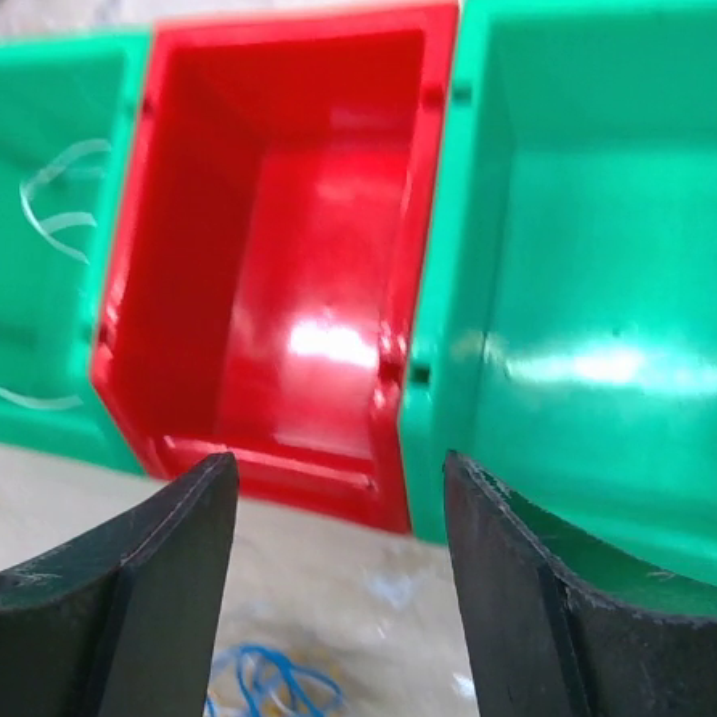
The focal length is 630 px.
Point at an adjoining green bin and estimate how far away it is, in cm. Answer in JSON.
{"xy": [2, 270], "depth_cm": 31.7}
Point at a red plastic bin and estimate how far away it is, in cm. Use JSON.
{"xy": [277, 198], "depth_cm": 30.2}
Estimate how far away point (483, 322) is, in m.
0.244
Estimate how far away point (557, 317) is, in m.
0.252
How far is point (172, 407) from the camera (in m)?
0.269
